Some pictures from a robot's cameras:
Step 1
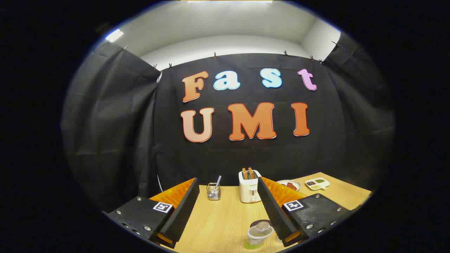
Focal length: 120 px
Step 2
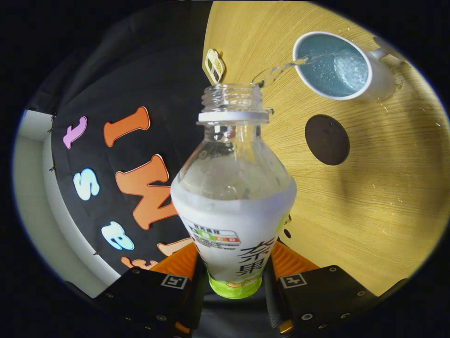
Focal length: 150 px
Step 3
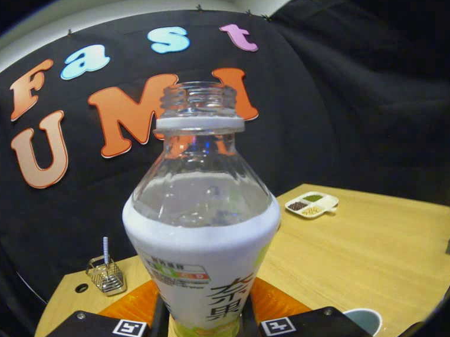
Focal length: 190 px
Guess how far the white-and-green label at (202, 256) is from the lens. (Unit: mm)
51
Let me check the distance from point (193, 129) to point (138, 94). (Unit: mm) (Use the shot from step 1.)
634
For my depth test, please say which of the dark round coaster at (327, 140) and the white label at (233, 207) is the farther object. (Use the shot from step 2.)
dark round coaster
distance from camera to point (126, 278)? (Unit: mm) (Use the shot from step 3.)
371
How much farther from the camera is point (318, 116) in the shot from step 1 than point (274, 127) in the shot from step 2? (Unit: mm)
386
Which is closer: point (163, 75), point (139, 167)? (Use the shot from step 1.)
point (139, 167)
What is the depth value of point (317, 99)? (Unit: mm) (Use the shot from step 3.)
920
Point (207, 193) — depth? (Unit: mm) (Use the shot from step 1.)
523
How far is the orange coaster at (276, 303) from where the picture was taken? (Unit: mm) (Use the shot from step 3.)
80
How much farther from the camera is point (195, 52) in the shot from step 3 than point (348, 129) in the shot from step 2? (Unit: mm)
521
